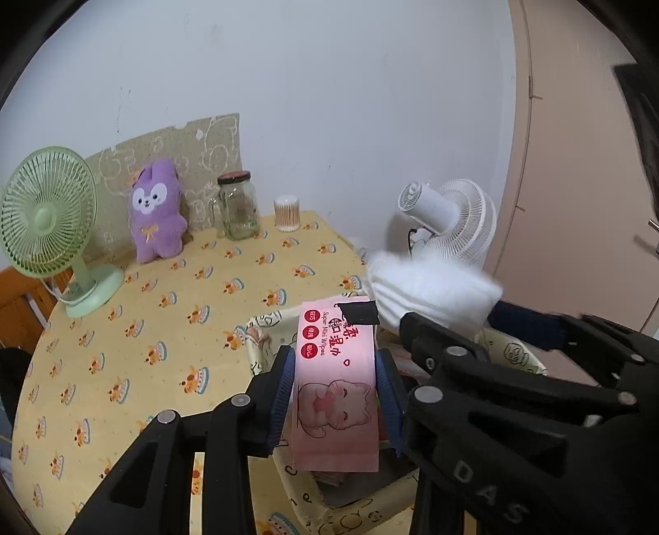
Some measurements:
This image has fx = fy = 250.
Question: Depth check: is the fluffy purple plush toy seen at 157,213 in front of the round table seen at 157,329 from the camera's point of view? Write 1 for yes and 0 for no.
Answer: 0

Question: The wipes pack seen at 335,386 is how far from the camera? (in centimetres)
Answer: 11.1 cm

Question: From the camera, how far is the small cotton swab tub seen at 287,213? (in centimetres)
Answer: 53.2 cm

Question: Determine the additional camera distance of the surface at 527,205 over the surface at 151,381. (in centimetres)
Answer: 55.5 cm

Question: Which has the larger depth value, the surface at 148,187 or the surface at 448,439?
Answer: the surface at 148,187

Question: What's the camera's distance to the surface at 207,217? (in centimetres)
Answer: 57.0 cm

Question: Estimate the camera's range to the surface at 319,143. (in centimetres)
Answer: 57.6 cm

